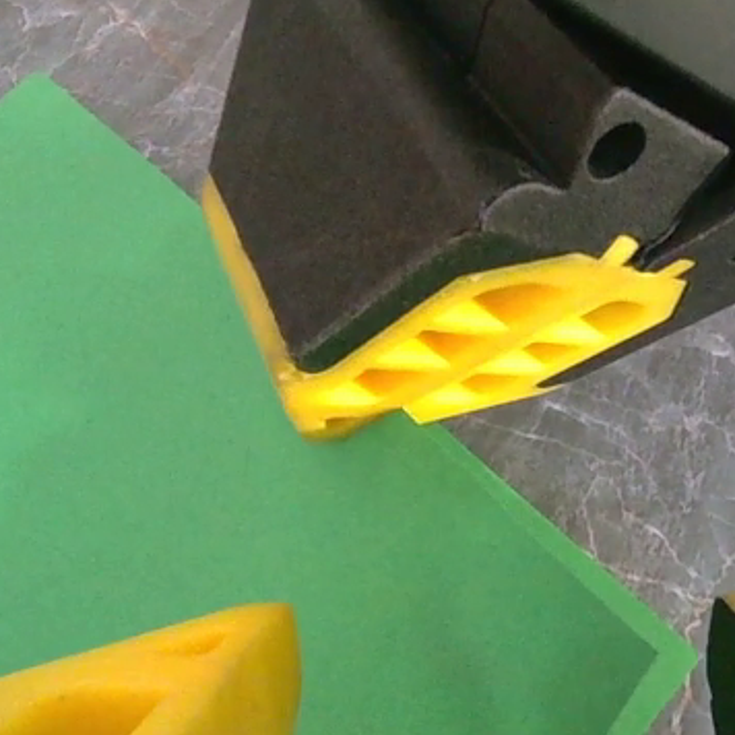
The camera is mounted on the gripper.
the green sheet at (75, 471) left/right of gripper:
left
